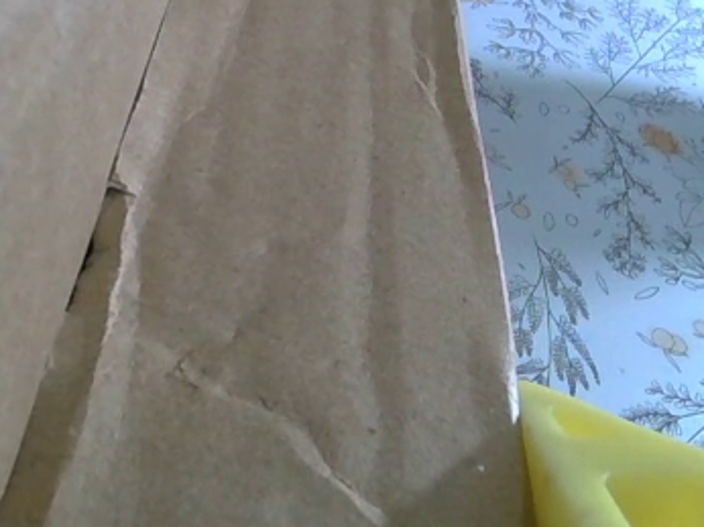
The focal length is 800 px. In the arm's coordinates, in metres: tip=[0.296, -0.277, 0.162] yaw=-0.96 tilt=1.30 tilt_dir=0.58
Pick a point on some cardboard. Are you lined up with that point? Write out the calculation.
Cardboard: at (261, 271)
Spot straight below the gripper: (262, 439)
Gap right in the picture ≈ -0.003 m
Gap up in the picture ≈ 0.006 m
Picture right, in the arm's axes = (cos(yaw), sin(yaw)) = (cos(-0.96), sin(-0.96)) = (0.574, -0.819)
Picture up, in the arm's axes = (-sin(yaw), cos(yaw)) = (0.819, 0.574)
Move = gap right · picture right + gap up · picture up = -0.003 · (0.574, -0.819) + 0.006 · (0.819, 0.574) = (0.003, 0.006) m
New position = tip + move = (0.296, -0.277) + (0.003, 0.006) = (0.299, -0.271) m
Length of the move = √(0.003² + 0.006²) = 0.007 m
Lined up (within 0.02 m)? 0.007 < 0.02, so yes
